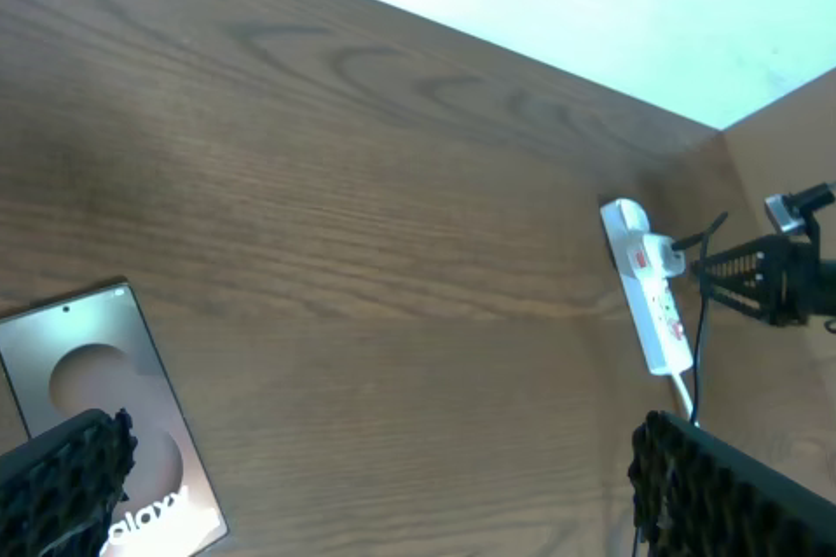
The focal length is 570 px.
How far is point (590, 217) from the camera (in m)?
0.676
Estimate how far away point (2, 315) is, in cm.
31.3
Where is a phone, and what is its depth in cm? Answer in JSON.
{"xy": [77, 353], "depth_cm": 31.9}
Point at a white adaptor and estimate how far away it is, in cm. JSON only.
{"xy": [648, 261], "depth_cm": 61.3}
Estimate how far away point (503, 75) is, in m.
0.688
